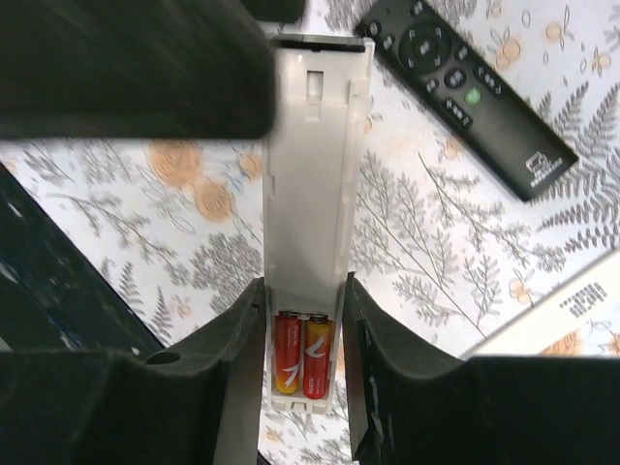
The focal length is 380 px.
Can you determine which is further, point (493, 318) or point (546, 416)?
point (493, 318)

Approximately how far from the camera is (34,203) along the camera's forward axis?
0.983 feet

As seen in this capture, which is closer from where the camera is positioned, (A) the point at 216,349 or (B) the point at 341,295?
(A) the point at 216,349

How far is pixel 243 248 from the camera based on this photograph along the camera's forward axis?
27.9 cm

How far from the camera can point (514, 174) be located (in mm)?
228

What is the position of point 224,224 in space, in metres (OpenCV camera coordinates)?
(-0.063, -0.009, 0.277)

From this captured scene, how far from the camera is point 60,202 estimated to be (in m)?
0.293

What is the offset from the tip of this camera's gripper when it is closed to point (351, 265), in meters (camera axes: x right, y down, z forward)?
(0.030, 0.002, 0.121)

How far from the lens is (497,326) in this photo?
26.5 cm

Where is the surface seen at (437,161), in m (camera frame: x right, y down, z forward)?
(0.082, -0.049, 0.246)

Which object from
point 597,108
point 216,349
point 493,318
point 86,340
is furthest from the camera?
point 86,340

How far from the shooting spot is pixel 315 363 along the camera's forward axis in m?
0.151

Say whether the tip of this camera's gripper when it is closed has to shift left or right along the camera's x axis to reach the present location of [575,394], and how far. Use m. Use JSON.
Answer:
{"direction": "right", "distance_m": 0.024}

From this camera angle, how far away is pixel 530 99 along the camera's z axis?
0.229m

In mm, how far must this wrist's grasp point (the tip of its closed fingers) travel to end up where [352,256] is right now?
124

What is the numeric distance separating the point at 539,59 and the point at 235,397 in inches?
10.00

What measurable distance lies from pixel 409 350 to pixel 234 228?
0.214 metres

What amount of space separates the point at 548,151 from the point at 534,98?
0.035 meters

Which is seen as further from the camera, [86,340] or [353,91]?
[86,340]

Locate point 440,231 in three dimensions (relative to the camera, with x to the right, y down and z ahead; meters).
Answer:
(0.087, -0.004, 0.256)

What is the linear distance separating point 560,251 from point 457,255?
6.5cm

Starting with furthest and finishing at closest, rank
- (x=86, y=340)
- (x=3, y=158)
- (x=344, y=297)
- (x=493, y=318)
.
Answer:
(x=86, y=340) → (x=3, y=158) → (x=493, y=318) → (x=344, y=297)

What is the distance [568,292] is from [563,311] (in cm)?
1.3

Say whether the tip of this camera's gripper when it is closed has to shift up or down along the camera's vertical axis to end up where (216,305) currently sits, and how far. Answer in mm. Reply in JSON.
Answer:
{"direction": "down", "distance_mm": 34}

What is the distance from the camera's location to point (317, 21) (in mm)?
237

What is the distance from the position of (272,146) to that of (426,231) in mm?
175

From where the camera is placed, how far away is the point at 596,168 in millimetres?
233
